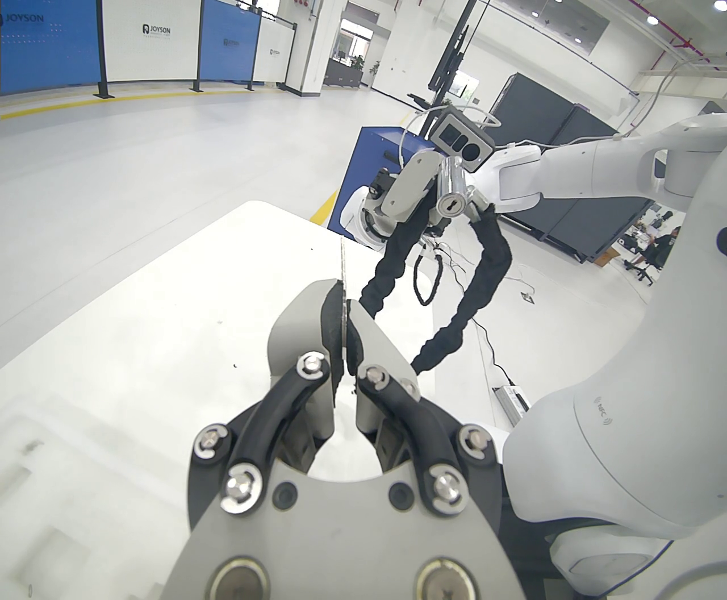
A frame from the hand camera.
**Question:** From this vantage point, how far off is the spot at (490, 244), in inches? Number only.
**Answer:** 7.8

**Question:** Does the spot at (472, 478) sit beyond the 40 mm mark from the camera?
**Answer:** Yes

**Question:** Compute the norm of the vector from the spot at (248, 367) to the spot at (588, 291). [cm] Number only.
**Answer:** 395.8

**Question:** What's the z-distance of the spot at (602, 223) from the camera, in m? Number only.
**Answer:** 3.471

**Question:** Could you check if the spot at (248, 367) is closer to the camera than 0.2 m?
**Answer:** No

